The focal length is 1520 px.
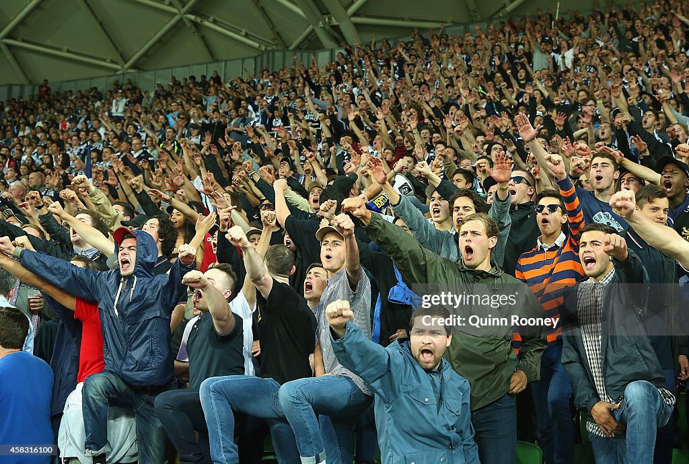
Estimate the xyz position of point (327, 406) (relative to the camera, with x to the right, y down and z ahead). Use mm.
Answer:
(-85, 867, 7531)

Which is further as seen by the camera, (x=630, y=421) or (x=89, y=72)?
(x=89, y=72)

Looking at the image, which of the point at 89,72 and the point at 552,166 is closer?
the point at 552,166

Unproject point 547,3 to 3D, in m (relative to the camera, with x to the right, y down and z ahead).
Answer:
(4.05, -4.58, 30.30)

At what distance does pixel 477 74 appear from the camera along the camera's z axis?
2236cm

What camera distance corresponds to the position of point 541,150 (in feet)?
30.5

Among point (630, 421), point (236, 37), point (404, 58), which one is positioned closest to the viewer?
point (630, 421)

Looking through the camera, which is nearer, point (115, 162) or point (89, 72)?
point (115, 162)

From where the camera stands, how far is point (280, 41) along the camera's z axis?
34656 millimetres

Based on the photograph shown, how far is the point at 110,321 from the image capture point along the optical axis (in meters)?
8.80

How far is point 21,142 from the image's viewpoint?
29.4 m

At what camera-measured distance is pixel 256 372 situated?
8.78 m

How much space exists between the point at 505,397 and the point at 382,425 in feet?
2.69

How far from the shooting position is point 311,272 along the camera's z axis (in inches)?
351

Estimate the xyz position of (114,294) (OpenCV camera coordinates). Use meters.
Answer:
(-1.35, 0.37, 8.91)

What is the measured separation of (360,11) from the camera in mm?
32062

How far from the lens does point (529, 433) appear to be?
8.61 meters

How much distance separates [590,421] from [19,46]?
109ft

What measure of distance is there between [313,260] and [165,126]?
18.8 meters

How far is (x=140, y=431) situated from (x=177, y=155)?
1400cm

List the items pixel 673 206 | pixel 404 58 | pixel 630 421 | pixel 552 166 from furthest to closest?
pixel 404 58 → pixel 673 206 → pixel 552 166 → pixel 630 421

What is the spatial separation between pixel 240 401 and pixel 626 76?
11809mm

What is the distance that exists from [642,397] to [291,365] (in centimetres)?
225
